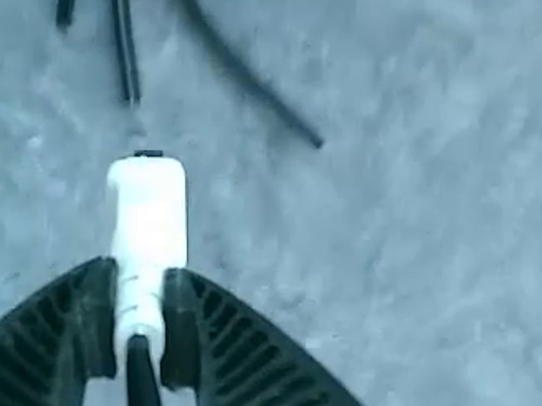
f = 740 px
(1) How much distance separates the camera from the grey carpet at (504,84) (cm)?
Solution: 20.8 cm
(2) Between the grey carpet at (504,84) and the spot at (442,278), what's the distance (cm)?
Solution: 5.5 cm
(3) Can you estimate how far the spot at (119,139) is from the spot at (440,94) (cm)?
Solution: 8.7 cm
